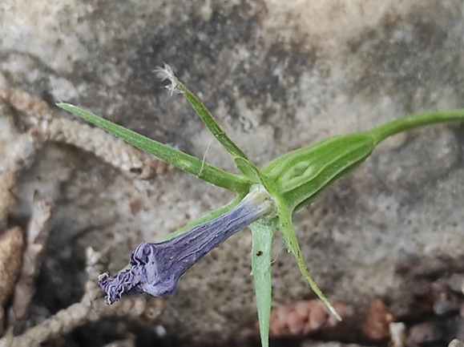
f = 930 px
The camera sees the white fluffy tuft at 168,76 at a depth of 4.6 cm.
The camera depth at the green leaf at 166,152 is 4.8 cm.
In this image, the depth of the flower tube at 182,251 is roughly 4.7 cm.
The segment joining the white fluffy tuft at 168,76 and the dry twig at 32,257 has a length of 1.8 cm.
